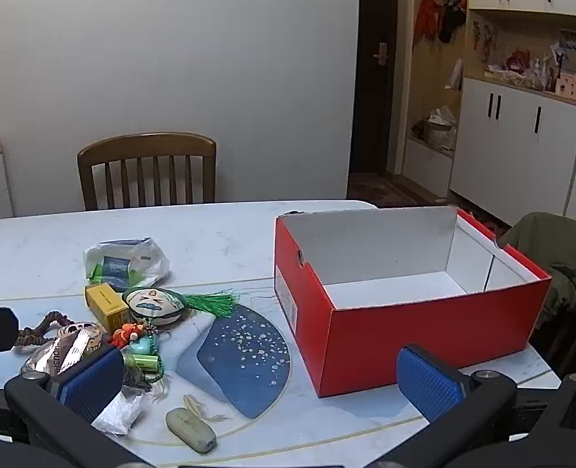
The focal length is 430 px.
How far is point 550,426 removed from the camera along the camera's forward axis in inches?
2.46

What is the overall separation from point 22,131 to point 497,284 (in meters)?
1.44

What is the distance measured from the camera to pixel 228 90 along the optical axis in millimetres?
1411

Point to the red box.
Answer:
(408,299)

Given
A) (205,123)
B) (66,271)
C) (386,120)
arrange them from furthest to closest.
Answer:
1. (386,120)
2. (205,123)
3. (66,271)

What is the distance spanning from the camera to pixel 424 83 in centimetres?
309.1

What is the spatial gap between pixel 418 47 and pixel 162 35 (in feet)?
7.74

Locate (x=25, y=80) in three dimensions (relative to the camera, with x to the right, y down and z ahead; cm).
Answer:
(-86.3, -52.3, 116.6)

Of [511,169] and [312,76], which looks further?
[511,169]

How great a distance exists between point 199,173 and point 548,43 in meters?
2.27

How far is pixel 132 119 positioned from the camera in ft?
4.42

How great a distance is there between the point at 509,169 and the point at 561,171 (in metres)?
0.39

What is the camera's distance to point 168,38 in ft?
4.18

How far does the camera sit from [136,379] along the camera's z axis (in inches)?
14.99

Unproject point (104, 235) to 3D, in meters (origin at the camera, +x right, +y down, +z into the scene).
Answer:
(-0.321, 0.002, 0.705)

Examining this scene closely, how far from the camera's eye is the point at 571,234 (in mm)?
789

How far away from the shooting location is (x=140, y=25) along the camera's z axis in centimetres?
122.6

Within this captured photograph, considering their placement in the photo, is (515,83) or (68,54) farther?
(515,83)
